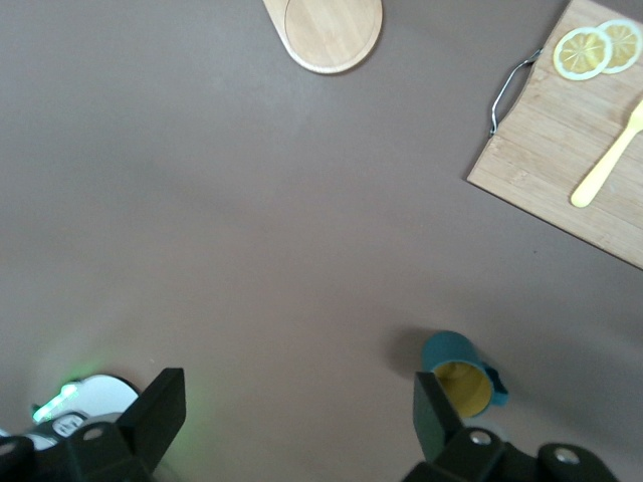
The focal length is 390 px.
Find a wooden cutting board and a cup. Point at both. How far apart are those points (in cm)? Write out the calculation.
Wooden cutting board: pixel (327, 35), depth: about 51.1 cm
Cup: pixel (472, 384), depth: about 50.3 cm
Gap in the image plane: about 49.4 cm
Depth gap = 51.1 - 50.3 = 0.8 cm
Total distance = sqrt(gap in the image plane^2 + depth gap^2) = sqrt(49.4^2 + 0.8^2) = 49.4 cm
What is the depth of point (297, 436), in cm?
63.3
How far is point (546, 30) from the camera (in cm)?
47.2
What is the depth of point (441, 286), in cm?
55.0
